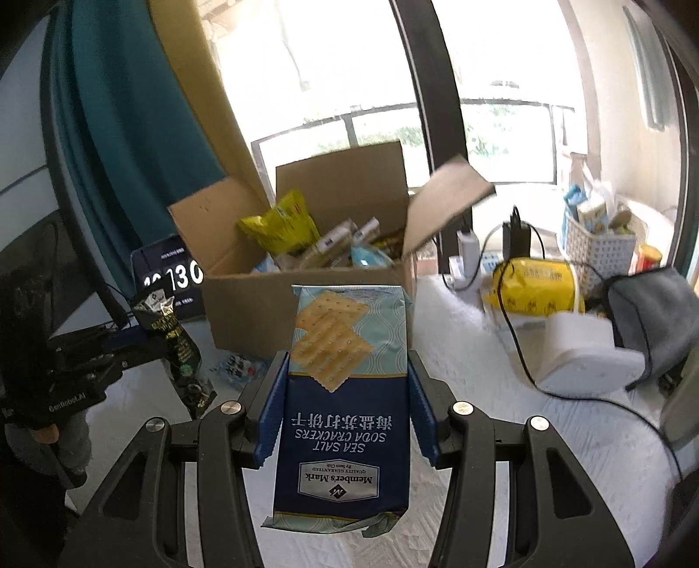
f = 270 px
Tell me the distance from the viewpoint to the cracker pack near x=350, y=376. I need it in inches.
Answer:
4.0 in
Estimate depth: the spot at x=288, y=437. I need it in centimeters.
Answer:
8.7 cm
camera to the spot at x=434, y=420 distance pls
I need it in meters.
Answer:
0.072 m
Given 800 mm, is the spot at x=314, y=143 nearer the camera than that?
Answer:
no
